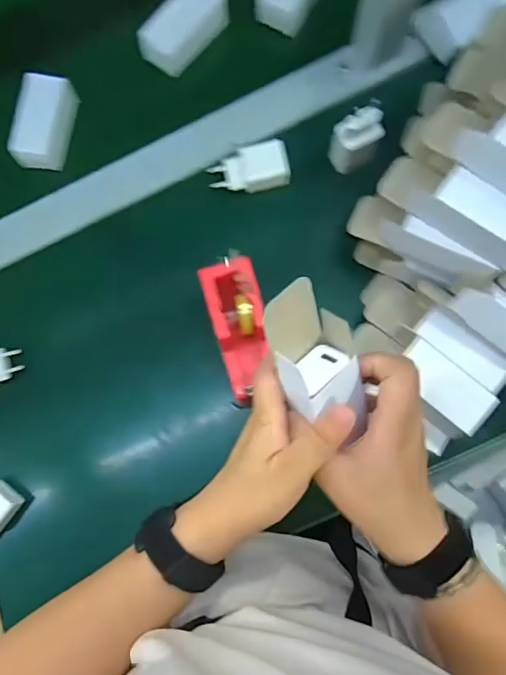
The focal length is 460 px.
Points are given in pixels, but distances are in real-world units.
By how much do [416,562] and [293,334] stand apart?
15.5 centimetres

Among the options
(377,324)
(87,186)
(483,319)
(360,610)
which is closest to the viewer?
(360,610)

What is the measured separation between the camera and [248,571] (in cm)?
32.5

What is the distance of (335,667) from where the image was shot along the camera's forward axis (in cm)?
20.6

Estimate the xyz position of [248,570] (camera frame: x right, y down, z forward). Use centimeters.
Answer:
(-0.3, 17.8, 32.6)

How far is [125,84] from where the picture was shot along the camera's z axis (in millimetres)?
802

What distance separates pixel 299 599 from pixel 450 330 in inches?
10.48

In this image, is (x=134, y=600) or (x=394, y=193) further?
(x=394, y=193)

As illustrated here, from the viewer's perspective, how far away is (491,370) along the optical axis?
1.396 feet

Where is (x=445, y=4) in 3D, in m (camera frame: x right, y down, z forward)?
(0.195, -0.335, 0.541)

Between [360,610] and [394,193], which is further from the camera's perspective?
[394,193]

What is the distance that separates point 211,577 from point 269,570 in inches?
2.96

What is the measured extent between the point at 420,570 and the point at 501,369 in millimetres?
226

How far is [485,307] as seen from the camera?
411 millimetres

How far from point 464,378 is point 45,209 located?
49.0 cm

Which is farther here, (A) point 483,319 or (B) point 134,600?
(A) point 483,319

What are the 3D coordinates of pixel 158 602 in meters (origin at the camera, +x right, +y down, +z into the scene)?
(-0.061, 0.172, 0.272)

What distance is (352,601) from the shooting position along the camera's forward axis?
0.339 metres

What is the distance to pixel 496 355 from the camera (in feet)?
1.383

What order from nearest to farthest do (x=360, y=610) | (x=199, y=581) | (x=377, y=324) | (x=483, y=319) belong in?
(x=199, y=581), (x=360, y=610), (x=483, y=319), (x=377, y=324)

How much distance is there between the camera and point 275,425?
0.925 feet

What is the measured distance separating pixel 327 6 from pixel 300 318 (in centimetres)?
70.9

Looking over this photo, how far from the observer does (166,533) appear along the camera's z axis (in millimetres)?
272
